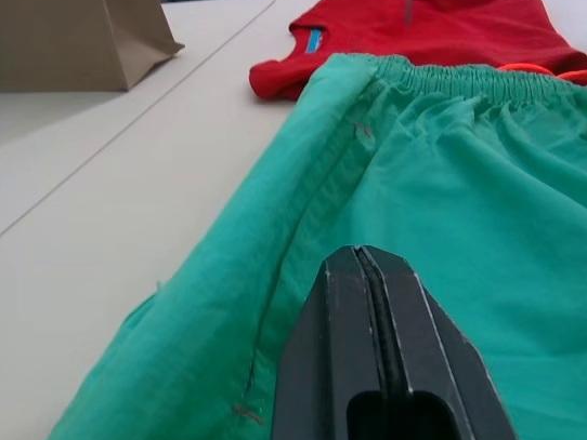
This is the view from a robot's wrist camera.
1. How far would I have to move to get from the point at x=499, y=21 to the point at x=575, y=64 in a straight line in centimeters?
10.1
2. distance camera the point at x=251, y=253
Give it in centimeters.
10.1
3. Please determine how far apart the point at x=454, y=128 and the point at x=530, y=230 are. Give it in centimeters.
6.3
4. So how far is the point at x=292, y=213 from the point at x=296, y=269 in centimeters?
1.8
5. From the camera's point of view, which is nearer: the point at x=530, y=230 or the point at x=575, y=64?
point at x=530, y=230
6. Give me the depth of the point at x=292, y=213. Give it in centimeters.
12.5
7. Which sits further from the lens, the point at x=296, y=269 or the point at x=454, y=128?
point at x=454, y=128
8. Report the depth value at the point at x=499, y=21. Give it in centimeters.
34.3
